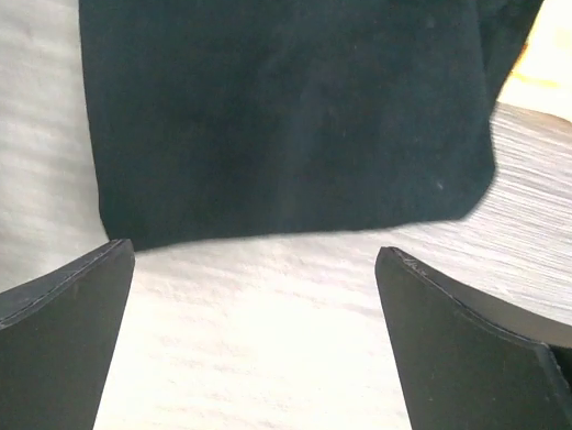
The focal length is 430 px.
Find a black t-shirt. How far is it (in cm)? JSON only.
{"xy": [283, 87], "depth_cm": 21.8}
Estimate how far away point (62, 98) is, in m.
0.234
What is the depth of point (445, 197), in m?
0.241
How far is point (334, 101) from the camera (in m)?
0.220
